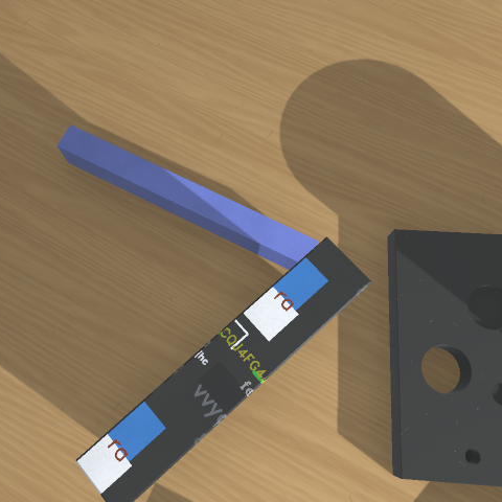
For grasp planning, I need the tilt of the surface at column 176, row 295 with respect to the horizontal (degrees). 0°
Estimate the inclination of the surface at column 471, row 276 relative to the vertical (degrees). 90°
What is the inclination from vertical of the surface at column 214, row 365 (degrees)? 90°
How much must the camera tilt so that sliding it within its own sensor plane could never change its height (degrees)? 16°
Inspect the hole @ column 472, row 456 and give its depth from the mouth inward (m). 0.01 m
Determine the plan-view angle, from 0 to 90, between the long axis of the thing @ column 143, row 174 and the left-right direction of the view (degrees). 26°
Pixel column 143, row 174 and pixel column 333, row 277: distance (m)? 0.15 m
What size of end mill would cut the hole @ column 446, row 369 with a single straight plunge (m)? 0.03 m
